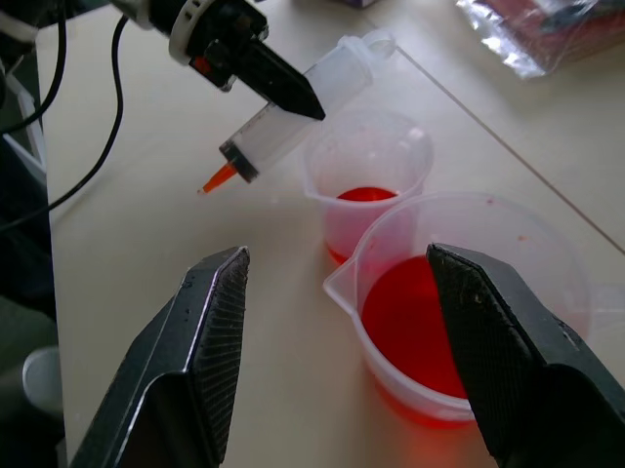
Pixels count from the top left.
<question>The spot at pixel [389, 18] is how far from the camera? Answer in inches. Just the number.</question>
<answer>17.8</answer>
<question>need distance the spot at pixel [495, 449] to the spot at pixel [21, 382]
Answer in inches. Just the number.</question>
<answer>17.0</answer>
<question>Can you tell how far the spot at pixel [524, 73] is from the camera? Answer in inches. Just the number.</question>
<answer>13.6</answer>
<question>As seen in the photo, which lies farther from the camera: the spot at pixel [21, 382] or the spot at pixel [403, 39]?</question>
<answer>spot at pixel [403, 39]</answer>
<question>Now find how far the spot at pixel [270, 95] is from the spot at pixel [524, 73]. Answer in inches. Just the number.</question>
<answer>9.7</answer>
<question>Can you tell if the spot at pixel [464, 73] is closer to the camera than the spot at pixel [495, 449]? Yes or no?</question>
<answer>No.</answer>
